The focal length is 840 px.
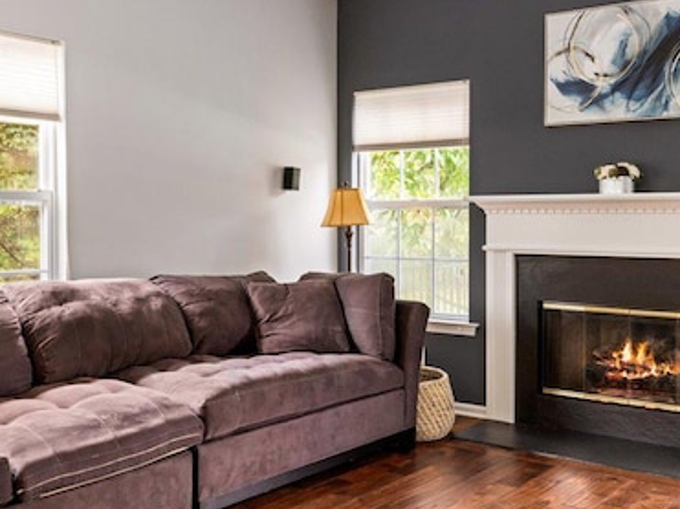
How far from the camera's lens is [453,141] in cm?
512

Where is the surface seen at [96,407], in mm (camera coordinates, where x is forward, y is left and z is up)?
(2956, 848, -533)

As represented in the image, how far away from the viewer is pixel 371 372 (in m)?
4.01

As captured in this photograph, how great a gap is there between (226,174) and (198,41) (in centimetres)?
77

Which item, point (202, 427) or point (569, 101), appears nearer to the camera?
point (202, 427)

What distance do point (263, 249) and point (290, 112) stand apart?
90cm

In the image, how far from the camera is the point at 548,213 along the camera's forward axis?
4.61 meters

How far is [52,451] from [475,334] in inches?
116

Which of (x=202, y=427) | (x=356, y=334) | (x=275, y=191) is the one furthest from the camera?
(x=275, y=191)

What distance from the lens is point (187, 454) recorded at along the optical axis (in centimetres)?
311

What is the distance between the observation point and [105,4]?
4192mm

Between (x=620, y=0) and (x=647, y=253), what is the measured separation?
1.39 metres

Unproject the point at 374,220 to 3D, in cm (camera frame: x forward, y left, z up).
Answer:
(554, -23, 23)

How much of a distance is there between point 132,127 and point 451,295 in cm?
218

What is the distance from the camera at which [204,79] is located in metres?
4.72

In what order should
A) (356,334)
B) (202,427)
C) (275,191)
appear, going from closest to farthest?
(202,427), (356,334), (275,191)

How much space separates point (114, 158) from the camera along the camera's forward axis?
425 cm

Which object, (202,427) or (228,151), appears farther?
(228,151)

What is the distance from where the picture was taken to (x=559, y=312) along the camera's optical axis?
4675 millimetres

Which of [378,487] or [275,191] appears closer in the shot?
[378,487]

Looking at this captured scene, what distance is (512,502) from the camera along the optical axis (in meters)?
3.50

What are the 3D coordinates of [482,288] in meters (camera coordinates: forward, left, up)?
(5.03, -0.86, -0.20)

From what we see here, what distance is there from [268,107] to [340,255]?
115 cm
